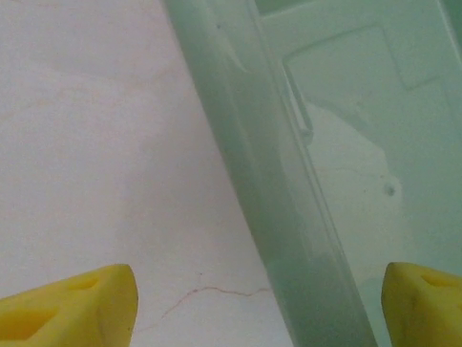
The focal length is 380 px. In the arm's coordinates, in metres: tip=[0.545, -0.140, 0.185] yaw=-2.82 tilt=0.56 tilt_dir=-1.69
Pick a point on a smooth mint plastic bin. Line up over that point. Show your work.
Smooth mint plastic bin: at (371, 53)
Where the gripper would land: (195, 207)
Offset right in the picture: about 0.130 m
Offset up in the picture: about 0.109 m
Picture right, in the arm's axes = (cos(yaw), sin(yaw)) = (cos(-2.82), sin(-2.82)) = (-0.949, -0.316)
Picture up, in the arm's axes = (-sin(yaw), cos(yaw)) = (0.316, -0.949)
Move = offset right * picture right + offset up * picture up = 0.130 * (-0.949, -0.316) + 0.109 * (0.316, -0.949) = (-0.089, -0.145) m
Goal = tip + move = (0.545, -0.140) + (-0.089, -0.145) = (0.456, -0.285) m
Distance to move = sqrt((-0.089)^2 + (-0.145)^2) = 0.170 m
Lined up already (within 0.02 m)? 0.170 >= 0.02, so no
